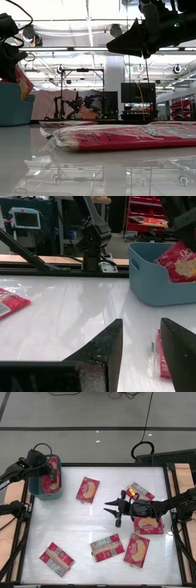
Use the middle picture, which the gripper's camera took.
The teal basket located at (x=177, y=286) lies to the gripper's right.
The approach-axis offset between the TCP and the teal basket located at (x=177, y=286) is 0.294 meters.
